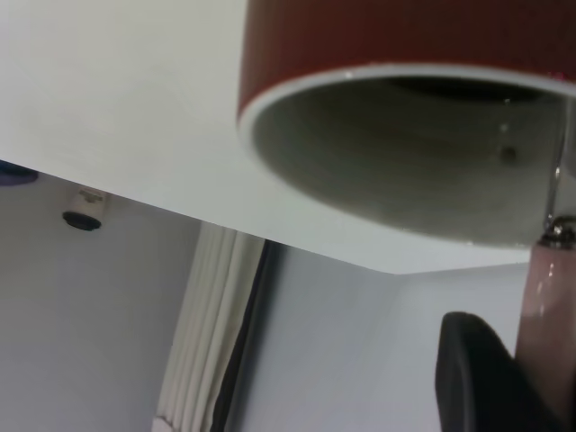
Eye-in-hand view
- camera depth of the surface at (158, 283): 46.2in
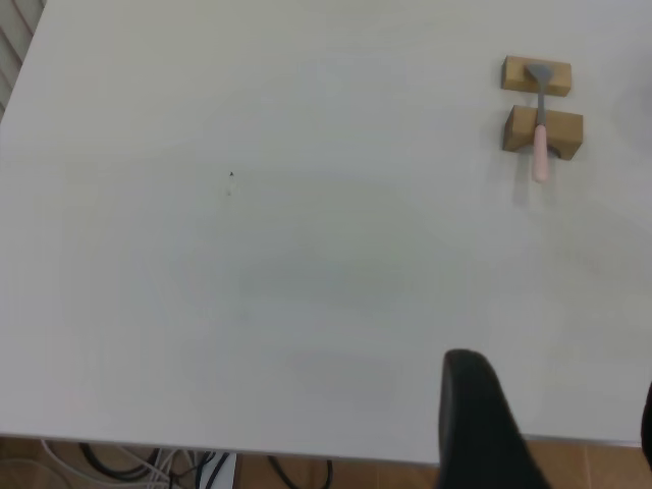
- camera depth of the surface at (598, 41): 25.5in
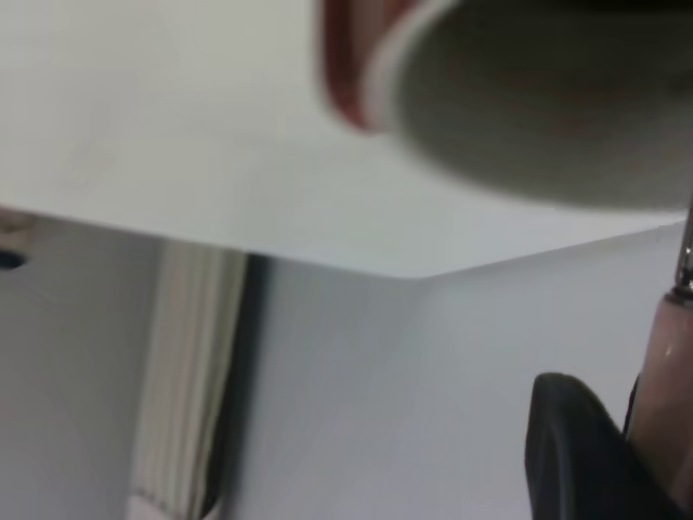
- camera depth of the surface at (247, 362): 39.8in
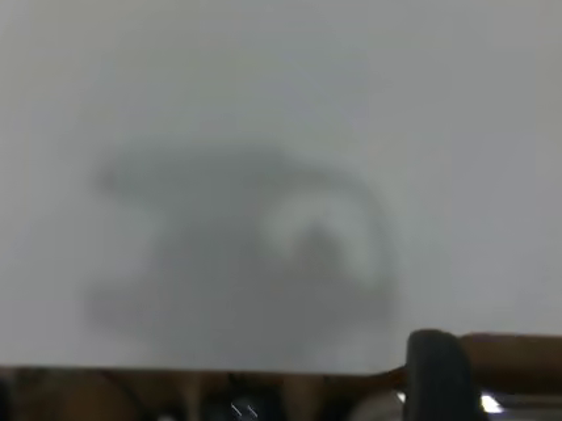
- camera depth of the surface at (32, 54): 17.8in
